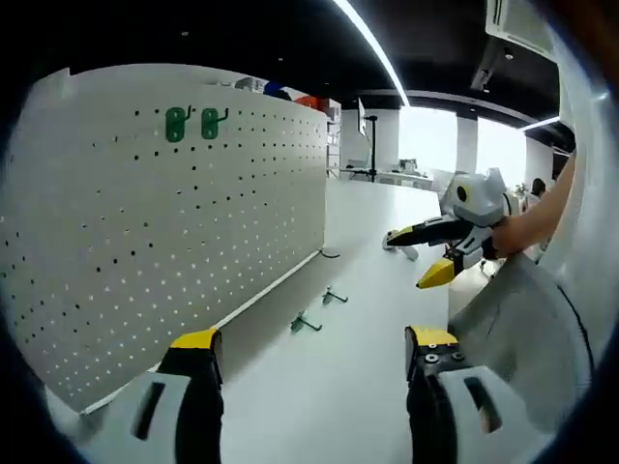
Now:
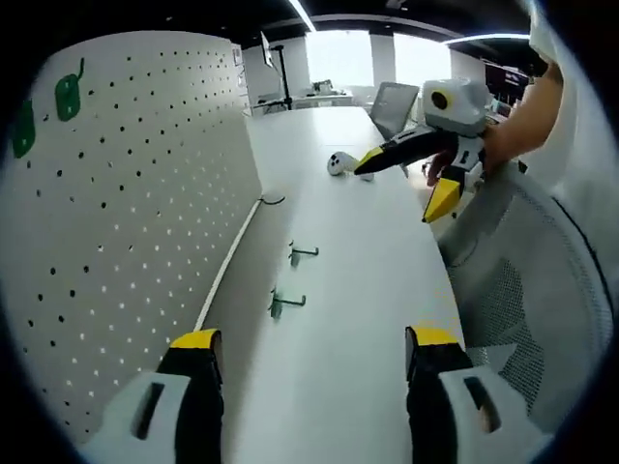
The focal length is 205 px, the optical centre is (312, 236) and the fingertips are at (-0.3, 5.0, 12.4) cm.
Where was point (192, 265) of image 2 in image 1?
[241, 279]
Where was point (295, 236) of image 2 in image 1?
[335, 283]
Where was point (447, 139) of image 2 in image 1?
[464, 227]
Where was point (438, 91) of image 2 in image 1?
[461, 185]
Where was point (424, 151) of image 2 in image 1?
[447, 236]
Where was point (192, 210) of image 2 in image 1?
[258, 240]
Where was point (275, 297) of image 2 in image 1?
[300, 317]
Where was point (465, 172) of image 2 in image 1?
[464, 255]
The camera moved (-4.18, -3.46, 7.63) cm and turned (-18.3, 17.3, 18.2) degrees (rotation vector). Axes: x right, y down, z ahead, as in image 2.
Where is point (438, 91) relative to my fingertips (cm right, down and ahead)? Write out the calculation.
Same point in image 1: (461, 185)
Lens distortion: too large to triangulate
Estimated depth: about 15.1 cm
Right of the camera: about 14.0 cm
Down from the camera: about -16.1 cm
Offset = (right, down, depth) - fingertips = (14.0, -16.1, 15.1) - (-0.3, 5.0, 12.4) = (14.3, -21.1, 2.7) cm
Would closing now pinch that exact spot? no
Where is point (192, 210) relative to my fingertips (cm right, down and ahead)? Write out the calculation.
Same point in image 1: (258, 240)
Lens distortion: too large to triangulate
Estimated depth: about 23.5 cm
Right of the camera: about -15.6 cm
Down from the camera: about -3.4 cm
Offset = (right, down, depth) - fingertips = (-15.6, -3.4, 23.5) - (-0.3, 5.0, 12.4) = (-15.3, -8.4, 11.1) cm
Would closing now pinch that exact spot? no
